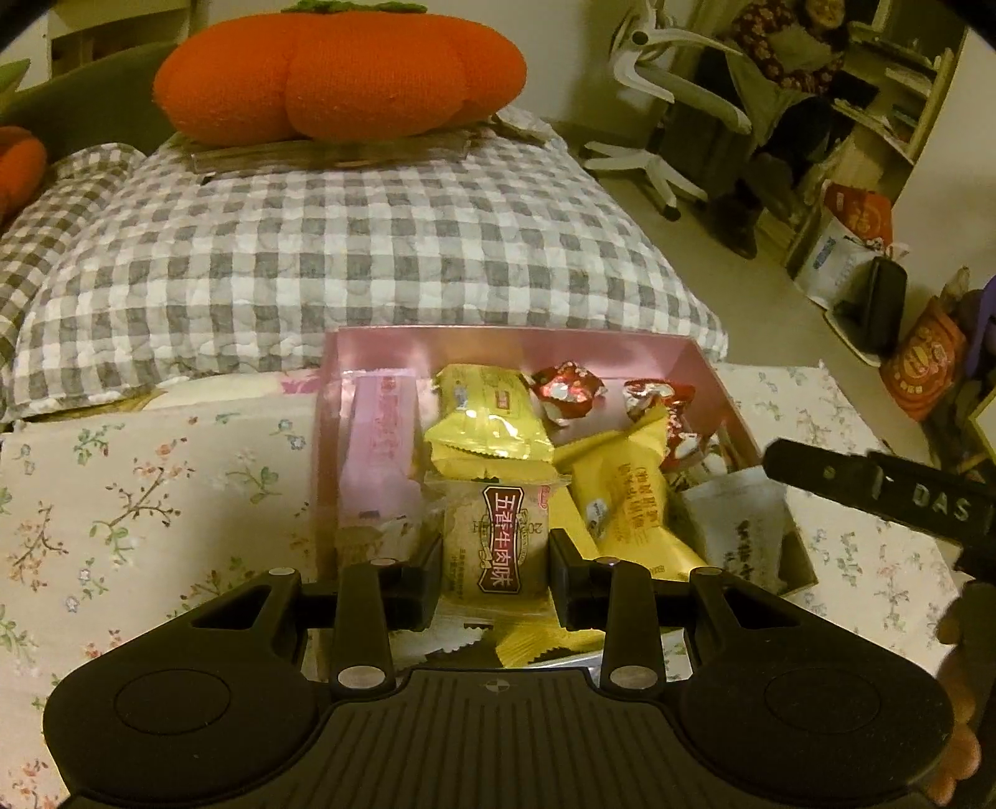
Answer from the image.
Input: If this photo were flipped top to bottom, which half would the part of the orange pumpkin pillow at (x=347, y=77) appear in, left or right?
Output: left
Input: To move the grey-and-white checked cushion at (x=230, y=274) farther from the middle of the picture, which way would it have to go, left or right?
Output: left
